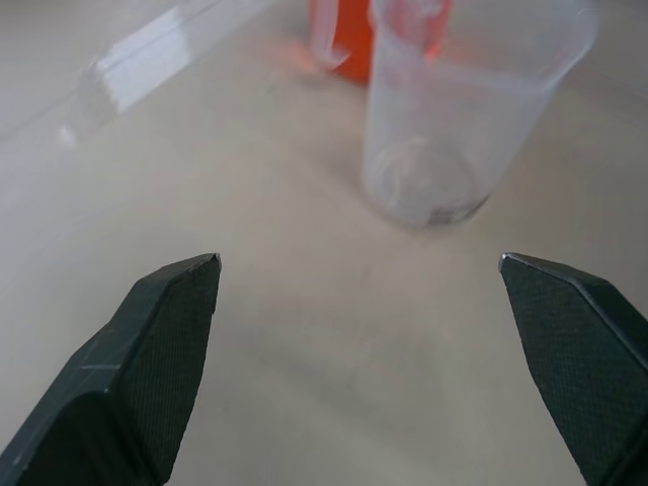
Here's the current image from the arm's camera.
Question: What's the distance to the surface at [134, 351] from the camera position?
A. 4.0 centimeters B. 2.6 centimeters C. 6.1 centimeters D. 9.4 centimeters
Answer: C. 6.1 centimeters

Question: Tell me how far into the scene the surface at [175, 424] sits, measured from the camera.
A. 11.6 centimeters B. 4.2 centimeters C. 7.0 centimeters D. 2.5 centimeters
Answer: C. 7.0 centimeters

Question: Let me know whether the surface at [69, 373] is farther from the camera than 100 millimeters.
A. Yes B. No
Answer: B. No

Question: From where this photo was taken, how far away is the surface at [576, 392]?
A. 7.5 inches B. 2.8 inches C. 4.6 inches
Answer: B. 2.8 inches

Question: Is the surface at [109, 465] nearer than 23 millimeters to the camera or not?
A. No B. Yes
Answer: A. No

